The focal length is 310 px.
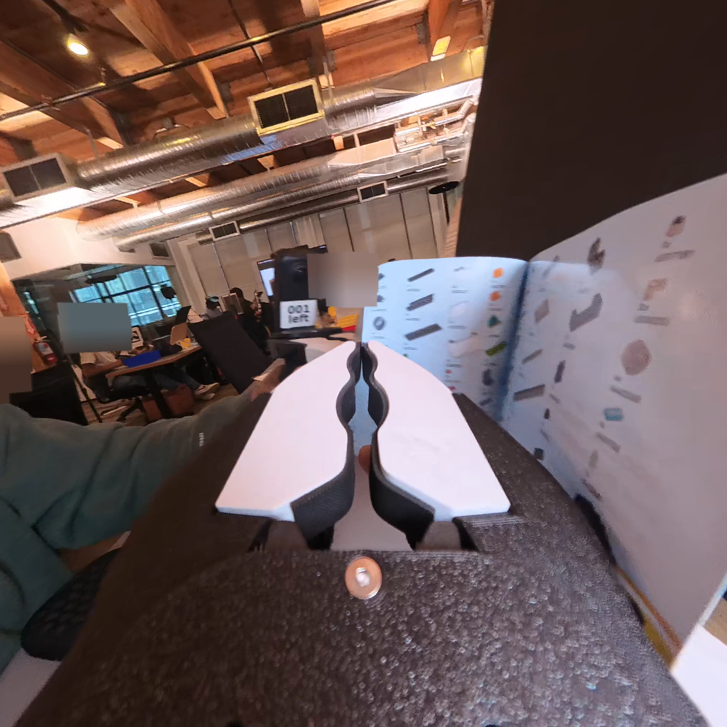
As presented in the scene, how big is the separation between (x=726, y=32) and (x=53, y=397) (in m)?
1.891

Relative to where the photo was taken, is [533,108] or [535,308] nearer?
[535,308]

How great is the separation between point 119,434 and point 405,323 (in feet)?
1.631

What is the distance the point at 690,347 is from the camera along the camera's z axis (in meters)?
0.072

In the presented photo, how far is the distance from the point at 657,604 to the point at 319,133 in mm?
4157

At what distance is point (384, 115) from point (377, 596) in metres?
4.237

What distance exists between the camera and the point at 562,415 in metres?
0.118

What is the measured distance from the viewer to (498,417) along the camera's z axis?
179 mm

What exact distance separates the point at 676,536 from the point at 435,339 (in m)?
0.119

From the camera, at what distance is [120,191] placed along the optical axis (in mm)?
3553

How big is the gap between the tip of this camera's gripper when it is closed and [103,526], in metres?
0.519

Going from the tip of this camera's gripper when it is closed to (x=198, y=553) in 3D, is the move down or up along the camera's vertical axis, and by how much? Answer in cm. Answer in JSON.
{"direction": "down", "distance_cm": 4.3}

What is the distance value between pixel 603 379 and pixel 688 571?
0.171 ft

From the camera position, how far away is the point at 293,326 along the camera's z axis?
33.2 centimetres

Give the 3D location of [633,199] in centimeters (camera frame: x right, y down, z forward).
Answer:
(13.6, -8.2, 15.3)

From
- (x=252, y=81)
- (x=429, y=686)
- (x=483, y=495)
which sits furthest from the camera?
(x=252, y=81)

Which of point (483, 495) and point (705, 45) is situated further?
point (705, 45)

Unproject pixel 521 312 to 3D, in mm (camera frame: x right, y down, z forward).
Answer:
(87, -28, 168)

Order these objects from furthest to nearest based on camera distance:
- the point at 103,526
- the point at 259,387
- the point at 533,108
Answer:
the point at 103,526, the point at 259,387, the point at 533,108

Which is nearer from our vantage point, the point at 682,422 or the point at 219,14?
the point at 682,422

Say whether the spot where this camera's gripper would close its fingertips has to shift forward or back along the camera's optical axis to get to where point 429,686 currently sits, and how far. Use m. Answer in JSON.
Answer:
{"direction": "back", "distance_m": 0.105}

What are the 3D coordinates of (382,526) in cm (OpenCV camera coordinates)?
(2.5, 21.0, 39.2)

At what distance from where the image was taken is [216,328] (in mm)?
1267

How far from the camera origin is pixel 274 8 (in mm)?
2699

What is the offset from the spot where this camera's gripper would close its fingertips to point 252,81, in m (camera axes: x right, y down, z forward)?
(-1.268, -3.221, 3.350)

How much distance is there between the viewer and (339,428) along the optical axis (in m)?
0.083

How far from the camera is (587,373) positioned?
10.6cm
